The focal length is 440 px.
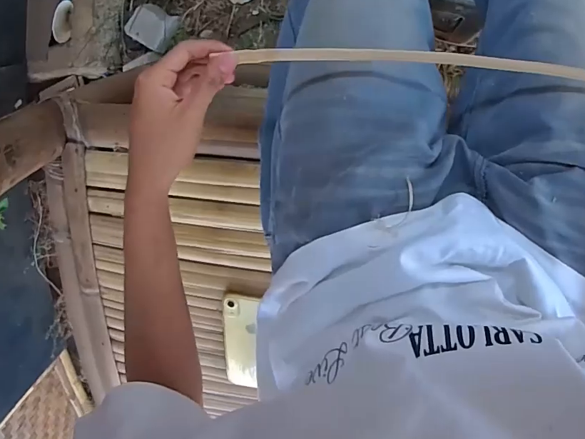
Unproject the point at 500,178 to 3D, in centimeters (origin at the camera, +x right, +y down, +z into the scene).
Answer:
(16.9, -3.2, 32.8)

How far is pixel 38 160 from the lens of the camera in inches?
17.12

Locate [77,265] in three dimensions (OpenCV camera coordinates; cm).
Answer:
(-30.9, 6.9, 57.0)

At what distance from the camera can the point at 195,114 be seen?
324 mm

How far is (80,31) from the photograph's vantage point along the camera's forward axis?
1032mm

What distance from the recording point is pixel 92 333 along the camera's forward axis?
613 mm

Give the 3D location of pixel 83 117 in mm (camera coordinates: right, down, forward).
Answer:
(-265, -120, 494)

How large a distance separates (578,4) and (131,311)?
49.2cm

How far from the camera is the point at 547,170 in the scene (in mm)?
314

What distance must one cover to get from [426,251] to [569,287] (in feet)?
0.479

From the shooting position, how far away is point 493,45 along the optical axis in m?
0.353

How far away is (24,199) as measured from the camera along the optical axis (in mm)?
1174

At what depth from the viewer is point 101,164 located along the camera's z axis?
52.0 centimetres

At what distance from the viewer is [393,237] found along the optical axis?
0.326 m
